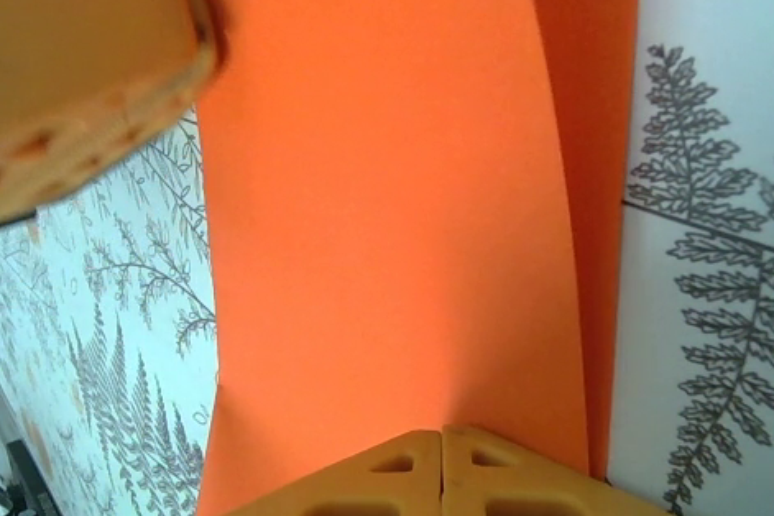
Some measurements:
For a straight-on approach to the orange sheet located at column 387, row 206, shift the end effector 0.8 centimetres left and 3.4 centimetres up.
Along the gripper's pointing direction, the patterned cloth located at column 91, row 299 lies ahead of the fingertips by 12.6 centimetres.
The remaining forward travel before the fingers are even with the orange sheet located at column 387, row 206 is 1.4 centimetres.
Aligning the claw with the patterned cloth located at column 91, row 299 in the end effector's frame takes 12.6 centimetres left and 5.4 centimetres down.
